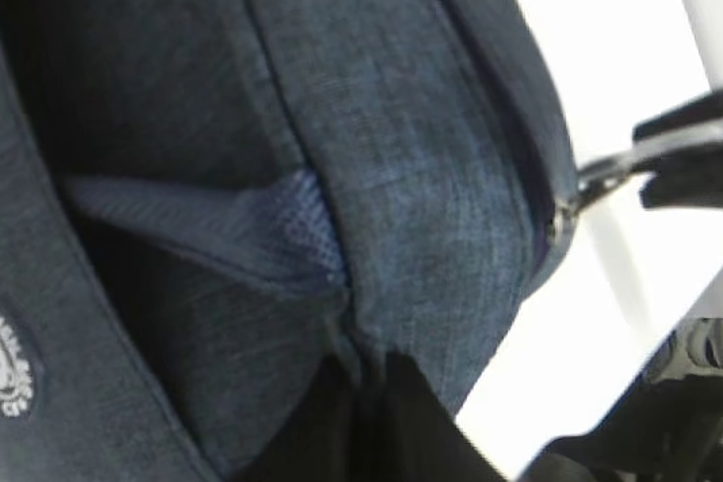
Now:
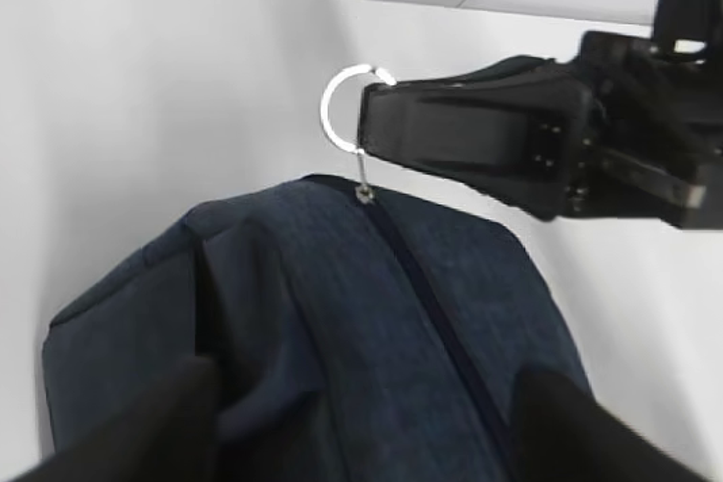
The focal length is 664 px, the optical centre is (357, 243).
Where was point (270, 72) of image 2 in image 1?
out of view
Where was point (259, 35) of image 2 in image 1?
out of view
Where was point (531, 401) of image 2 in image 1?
on the gripper
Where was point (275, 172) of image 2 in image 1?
out of view
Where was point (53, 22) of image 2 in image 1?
out of view
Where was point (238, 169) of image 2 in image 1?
out of view
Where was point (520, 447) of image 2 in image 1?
on the gripper
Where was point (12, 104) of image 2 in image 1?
out of view
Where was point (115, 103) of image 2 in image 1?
out of view
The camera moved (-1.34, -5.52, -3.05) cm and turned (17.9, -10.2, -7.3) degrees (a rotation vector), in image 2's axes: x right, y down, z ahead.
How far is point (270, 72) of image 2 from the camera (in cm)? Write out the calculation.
Same point in image 1: out of view, so can't triangulate
Depth ≈ 42.8 cm
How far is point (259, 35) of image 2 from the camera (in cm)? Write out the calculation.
Same point in image 1: out of view, so can't triangulate
Depth ≈ 43.3 cm
